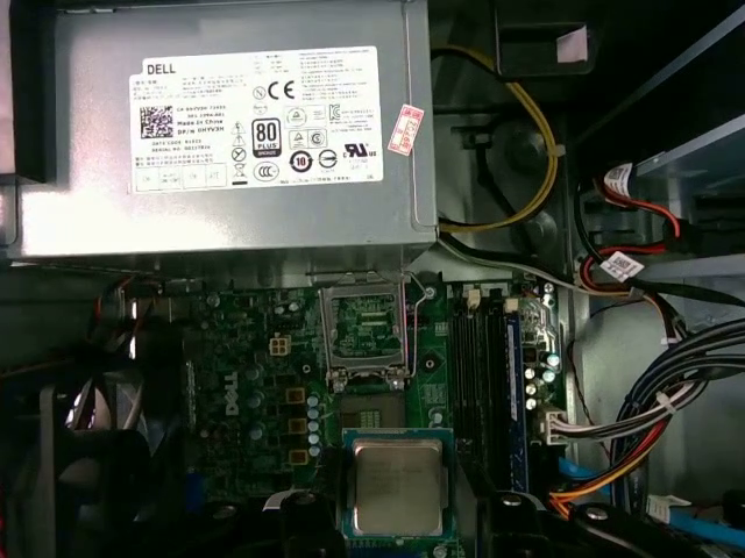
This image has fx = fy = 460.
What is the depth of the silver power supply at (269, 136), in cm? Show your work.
Actual size ~ 11.7 cm
Edge pixels: (56, 136), (432, 136)
Size in the image = 432 - 56 = 376 px
Distance = focal length * actual size / size in the image = 460 * 11.7 / 376 = 14.3 cm
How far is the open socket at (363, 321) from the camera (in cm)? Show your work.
Actual size ~ 5.6 cm
Edge pixels: (361, 284), (366, 377)
Size in the image = sqrt((366 - 361)**2 + (377 - 284)**2) = 93 px
Distance = focal length * actual size / size in the image = 460 * 5.6 / 93 = 27.7 cm
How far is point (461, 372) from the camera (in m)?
0.277
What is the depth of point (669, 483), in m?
0.294
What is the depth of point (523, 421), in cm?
24.8
